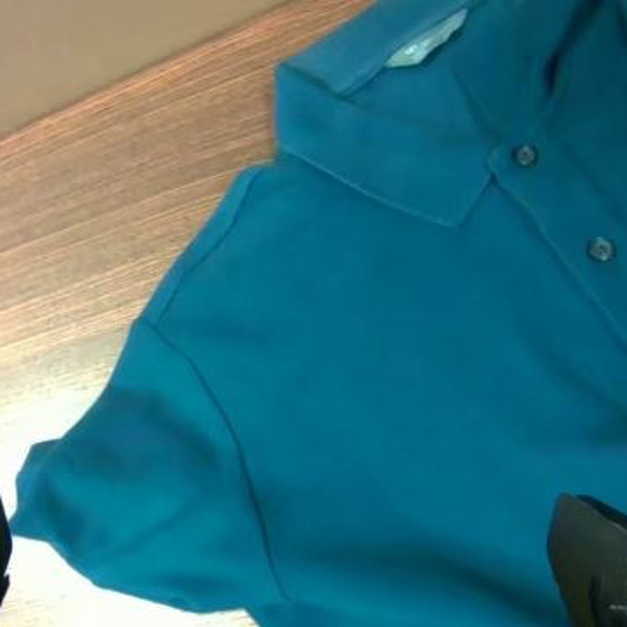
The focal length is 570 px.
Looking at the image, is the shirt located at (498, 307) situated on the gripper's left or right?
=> right
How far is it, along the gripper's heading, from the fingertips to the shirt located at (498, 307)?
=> 185 millimeters
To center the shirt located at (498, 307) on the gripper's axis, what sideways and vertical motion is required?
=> 102 millimeters to the right; 44 millimeters down
